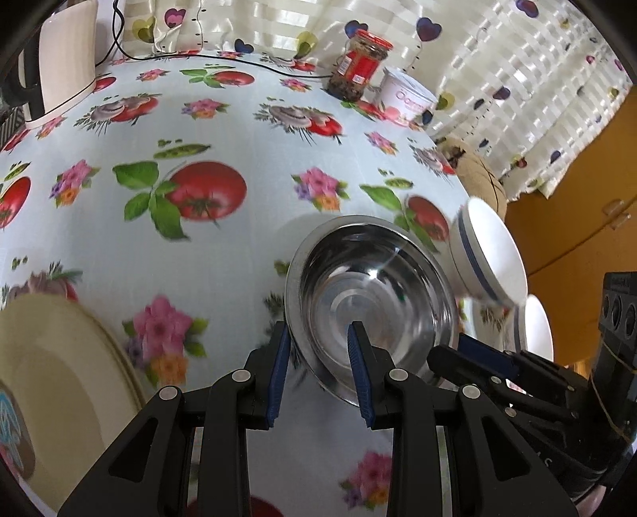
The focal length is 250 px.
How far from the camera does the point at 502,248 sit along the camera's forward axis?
21.3 cm

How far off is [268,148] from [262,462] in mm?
263

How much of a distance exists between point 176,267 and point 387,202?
21.4cm

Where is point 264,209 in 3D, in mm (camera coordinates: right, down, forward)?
(-42, -46, 188)

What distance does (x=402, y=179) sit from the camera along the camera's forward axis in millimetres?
288

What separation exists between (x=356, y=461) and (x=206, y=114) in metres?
0.353

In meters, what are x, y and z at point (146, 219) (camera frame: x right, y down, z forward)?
(-0.126, -0.035, 0.147)

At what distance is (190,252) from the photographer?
5.96 inches

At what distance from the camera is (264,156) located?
0.215 metres

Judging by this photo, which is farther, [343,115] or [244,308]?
[343,115]

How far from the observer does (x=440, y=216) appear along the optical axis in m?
0.284

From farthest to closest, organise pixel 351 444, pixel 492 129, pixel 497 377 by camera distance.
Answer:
pixel 492 129 → pixel 351 444 → pixel 497 377

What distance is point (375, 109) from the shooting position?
38.3 centimetres

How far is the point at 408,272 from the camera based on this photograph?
18.0 centimetres

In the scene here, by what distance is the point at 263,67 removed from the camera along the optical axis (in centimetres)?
32.4

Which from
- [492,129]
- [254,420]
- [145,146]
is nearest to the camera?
[254,420]

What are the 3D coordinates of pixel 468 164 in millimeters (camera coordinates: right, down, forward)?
(400, -271, 514)

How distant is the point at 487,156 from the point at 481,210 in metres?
0.754

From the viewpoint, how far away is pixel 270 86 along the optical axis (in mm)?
294

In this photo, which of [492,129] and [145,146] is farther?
[492,129]

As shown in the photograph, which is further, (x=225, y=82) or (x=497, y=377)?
(x=225, y=82)

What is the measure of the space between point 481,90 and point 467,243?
554mm

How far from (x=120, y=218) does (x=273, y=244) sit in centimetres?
12.5
